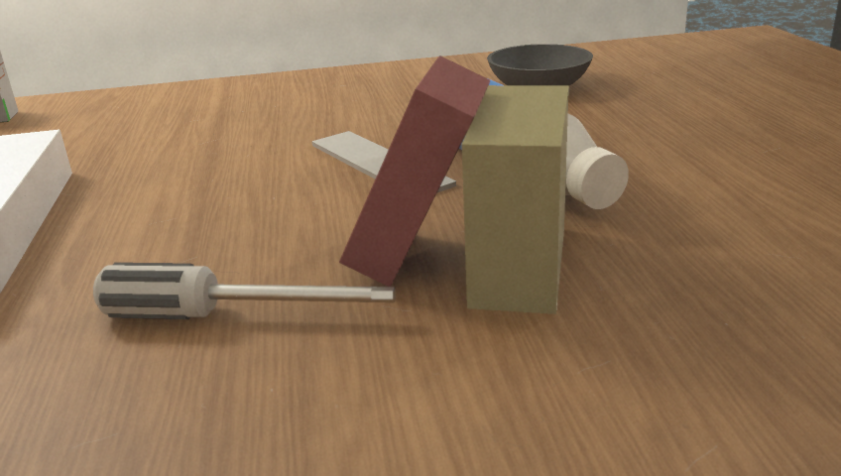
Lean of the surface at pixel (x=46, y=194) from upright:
0 degrees
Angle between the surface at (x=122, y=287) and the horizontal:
52 degrees
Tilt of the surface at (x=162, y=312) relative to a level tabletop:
67 degrees
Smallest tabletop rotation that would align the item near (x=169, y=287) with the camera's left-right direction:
7 degrees
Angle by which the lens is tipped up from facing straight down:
63 degrees
